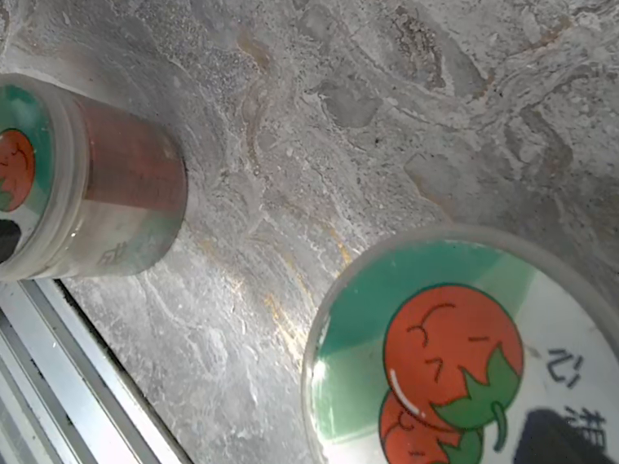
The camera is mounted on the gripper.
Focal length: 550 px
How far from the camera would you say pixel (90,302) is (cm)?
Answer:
30.5 cm
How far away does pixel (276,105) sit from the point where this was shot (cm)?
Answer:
26.7 cm
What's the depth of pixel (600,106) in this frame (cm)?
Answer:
21.5 cm
